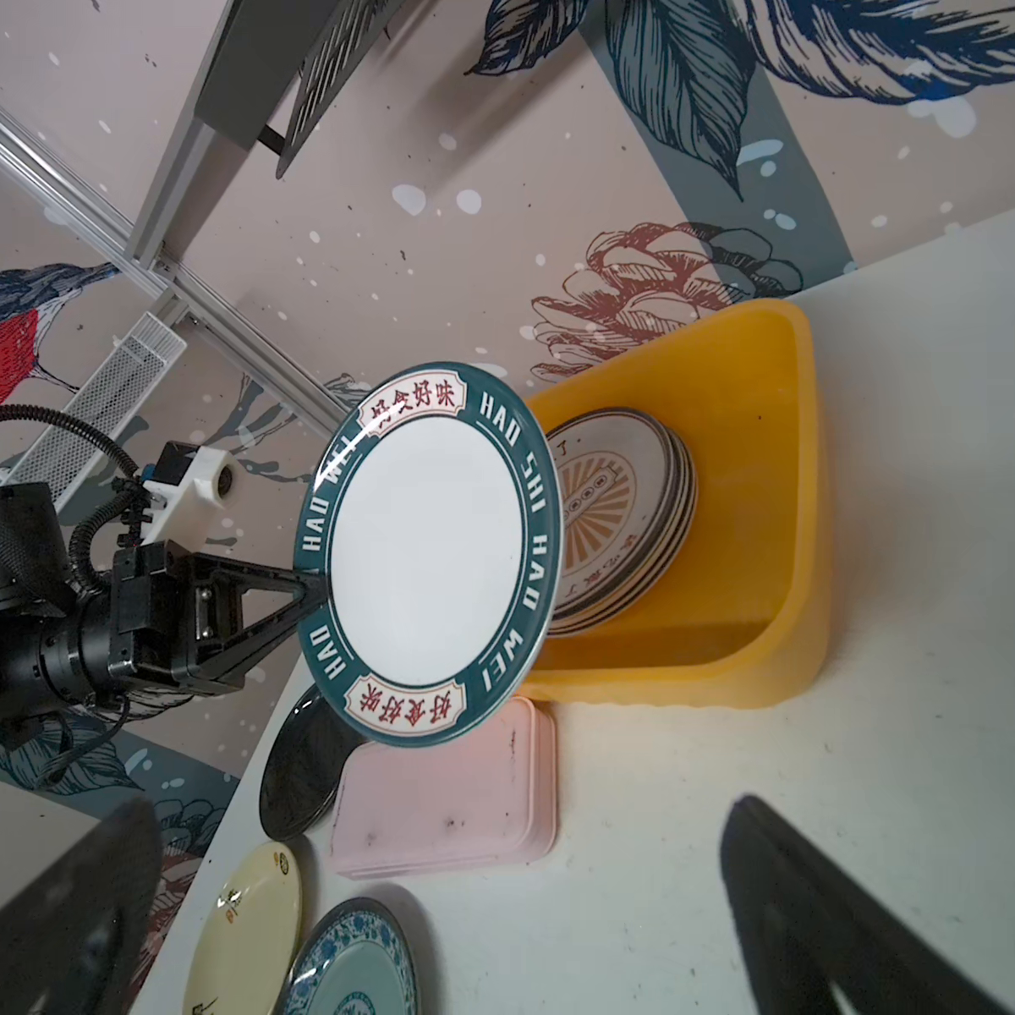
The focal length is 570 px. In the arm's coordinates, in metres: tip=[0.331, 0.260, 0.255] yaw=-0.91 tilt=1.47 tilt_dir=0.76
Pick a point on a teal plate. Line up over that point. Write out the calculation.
Teal plate: at (352, 974)
Where the gripper would land: below the picture
Offset right in the picture ≈ -0.300 m
Offset up in the picture ≈ 0.095 m
Picture right, in the arm's axes = (cos(yaw), sin(yaw)) = (cos(-0.91), sin(-0.91)) = (0.614, -0.790)
Picture up, in the arm's axes = (-sin(yaw), cos(yaw)) = (0.790, 0.614)
Move = offset right · picture right + offset up · picture up = -0.300 · (0.614, -0.790) + 0.095 · (0.790, 0.614) = (-0.109, 0.295) m
Target = tip + move = (0.331, 0.260) + (-0.109, 0.295) = (0.222, 0.555) m
Distance to move = √((-0.109)² + 0.295²) = 0.314 m
Already lined up (within 0.02 m)? 0.314 ≥ 0.02, so no
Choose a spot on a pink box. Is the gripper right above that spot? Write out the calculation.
Pink box: at (453, 805)
Where the gripper would land: below the picture
Offset right in the picture ≈ -0.177 m
Offset up in the picture ≈ 0.147 m
Picture right, in the arm's axes = (cos(yaw), sin(yaw)) = (cos(-0.91), sin(-0.91)) = (0.614, -0.790)
Picture up, in the arm's axes = (-sin(yaw), cos(yaw)) = (0.790, 0.614)
Move = offset right · picture right + offset up · picture up = -0.177 · (0.614, -0.790) + 0.147 · (0.790, 0.614) = (0.007, 0.230) m
Target = tip + move = (0.331, 0.260) + (0.007, 0.230) = (0.338, 0.490) m
Distance to move = √(0.007² + 0.230²) = 0.230 m
Lined up (within 0.02 m)? 0.230 ≥ 0.02, so no
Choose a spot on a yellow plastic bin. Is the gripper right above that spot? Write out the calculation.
Yellow plastic bin: at (741, 410)
Where the gripper would land: below the picture
Offset right in the picture ≈ 0.098 m
Offset up in the picture ≈ 0.319 m
Picture right, in the arm's axes = (cos(yaw), sin(yaw)) = (cos(-0.91), sin(-0.91)) = (0.614, -0.790)
Picture up, in the arm's axes = (-sin(yaw), cos(yaw)) = (0.790, 0.614)
Move = offset right · picture right + offset up · picture up = 0.098 · (0.614, -0.790) + 0.319 · (0.790, 0.614) = (0.312, 0.118) m
Target = tip + move = (0.331, 0.260) + (0.312, 0.118) = (0.643, 0.378) m
Distance to move = √(0.312² + 0.118²) = 0.334 m
Lined up (within 0.02 m)? 0.334 ≥ 0.02, so no
